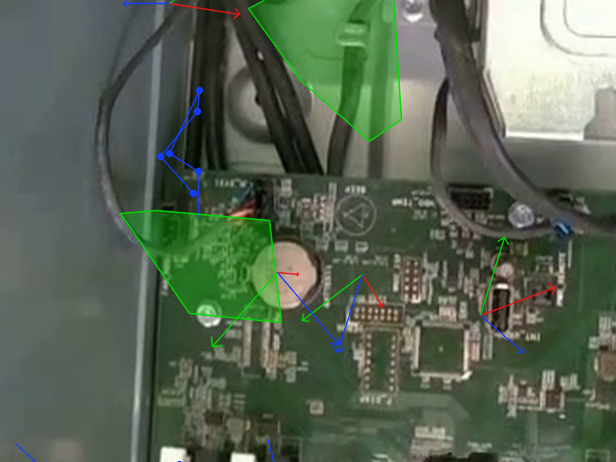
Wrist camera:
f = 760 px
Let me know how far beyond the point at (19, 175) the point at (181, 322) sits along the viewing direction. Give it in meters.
0.075 m
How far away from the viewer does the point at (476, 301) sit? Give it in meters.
0.227 m
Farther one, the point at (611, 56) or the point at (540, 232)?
the point at (540, 232)
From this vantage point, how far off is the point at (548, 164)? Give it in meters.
0.234 m
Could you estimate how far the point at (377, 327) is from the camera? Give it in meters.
0.233 m
